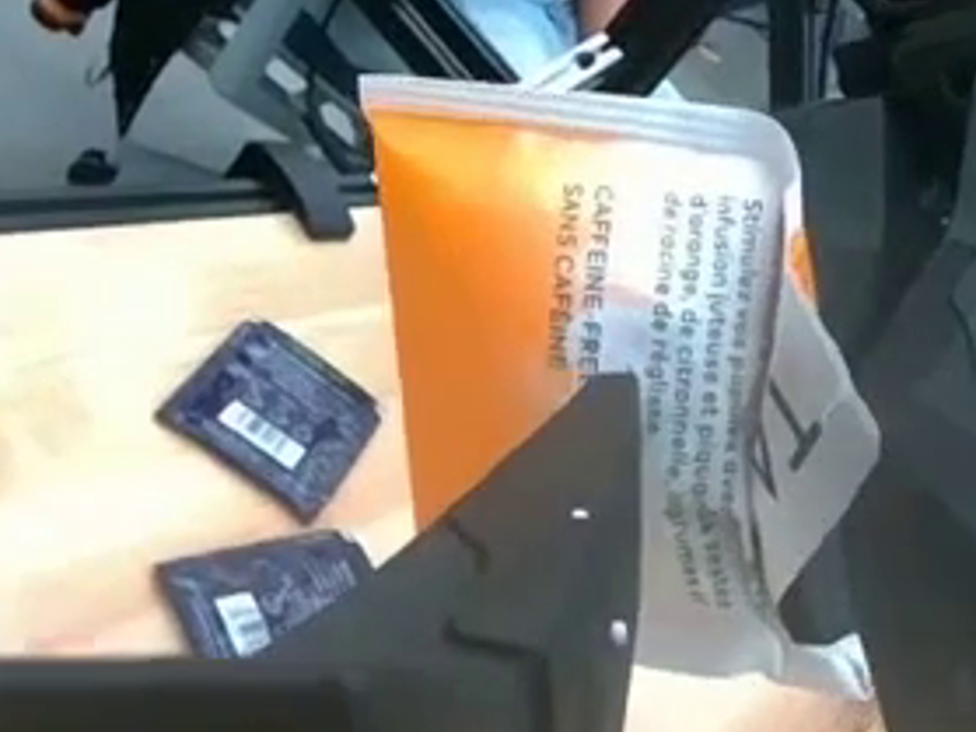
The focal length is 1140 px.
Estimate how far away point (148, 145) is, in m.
1.740
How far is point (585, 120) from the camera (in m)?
0.113
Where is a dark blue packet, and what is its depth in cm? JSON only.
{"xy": [278, 415], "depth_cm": 41.2}
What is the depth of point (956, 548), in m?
0.078
